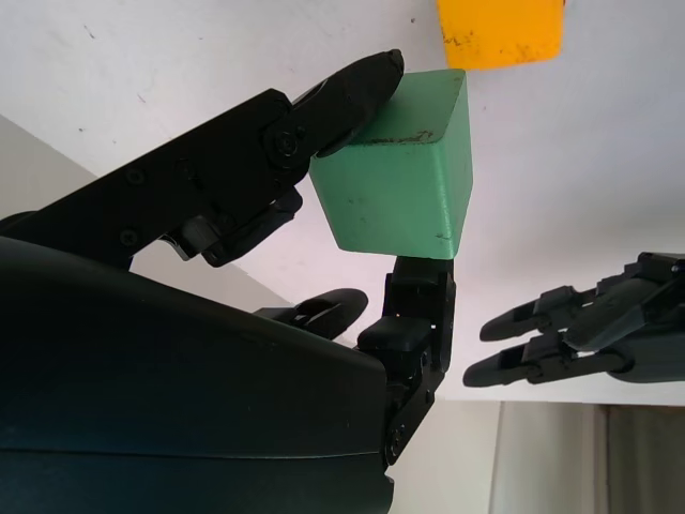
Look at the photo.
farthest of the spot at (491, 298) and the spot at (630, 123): the spot at (491, 298)
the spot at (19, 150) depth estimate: 51.3 cm
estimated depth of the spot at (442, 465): 76.0 cm
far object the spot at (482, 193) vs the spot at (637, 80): the spot at (482, 193)
